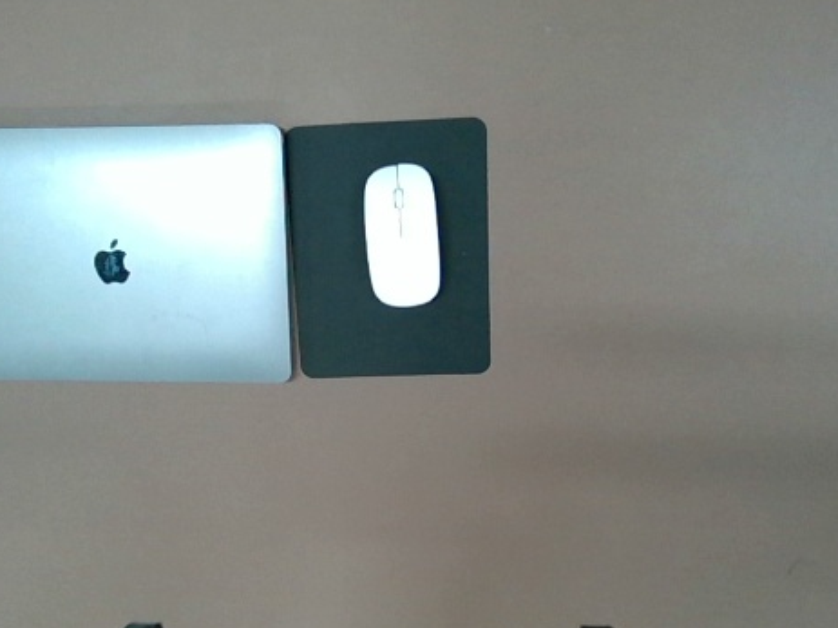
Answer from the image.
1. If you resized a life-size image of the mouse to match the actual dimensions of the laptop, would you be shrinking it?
No.
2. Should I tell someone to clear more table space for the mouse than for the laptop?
No.
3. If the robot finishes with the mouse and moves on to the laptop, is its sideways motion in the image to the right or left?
Left.
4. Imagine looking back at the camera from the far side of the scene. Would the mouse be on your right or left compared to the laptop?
Left.
